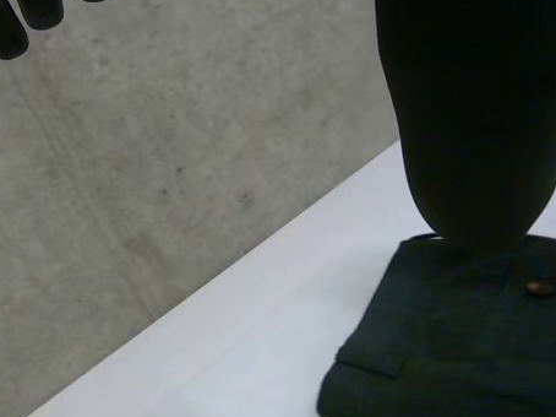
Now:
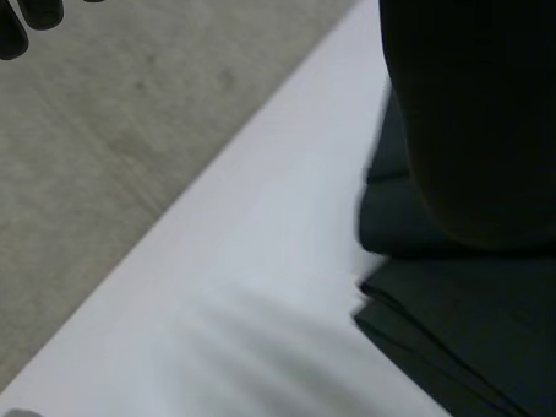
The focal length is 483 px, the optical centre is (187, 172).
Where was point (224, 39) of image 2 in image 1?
[251, 164]
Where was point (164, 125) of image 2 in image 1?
[179, 233]
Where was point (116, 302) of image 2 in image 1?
[94, 402]
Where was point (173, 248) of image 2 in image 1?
[161, 360]
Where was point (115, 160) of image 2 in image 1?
[126, 257]
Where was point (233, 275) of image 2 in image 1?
[214, 412]
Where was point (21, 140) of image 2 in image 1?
[44, 221]
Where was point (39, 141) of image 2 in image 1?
[60, 226]
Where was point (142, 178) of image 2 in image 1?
[146, 279]
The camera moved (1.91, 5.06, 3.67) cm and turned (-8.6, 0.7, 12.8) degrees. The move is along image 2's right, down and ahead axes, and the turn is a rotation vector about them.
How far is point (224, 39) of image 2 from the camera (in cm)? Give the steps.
In image 1: (251, 164)
Lens distortion: small
With the camera's turn undone = (251, 164) rotated by (8.6, -0.7, -12.8) degrees = (234, 78)
Parallax in y = 78 - 39 = 39 px
Pixels from centre = 78 - 172 = -94 px
Depth = (focal length * move down - pixels from centre * move ahead) / parallax = (483 * 5.06 - (-94) * 3.67) / 39 = (2443.98 - (-344.98)) / 39 = 2788.96 / 39 = 71.5 cm
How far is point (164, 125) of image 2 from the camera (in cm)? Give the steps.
In image 1: (179, 233)
Lens distortion: small
With the camera's turn undone = (179, 233) rotated by (8.6, -0.7, -12.8) degrees = (179, 162)
Parallax in y = 162 - 125 = 37 px
Pixels from centre = 162 - 172 = -10 px
Depth = (focal length * move down - pixels from centre * move ahead) / parallax = (483 * 5.06 - (-10) * 3.67) / 37 = (2443.98 - (-36.7)) / 37 = 2480.68 / 37 = 67.0 cm
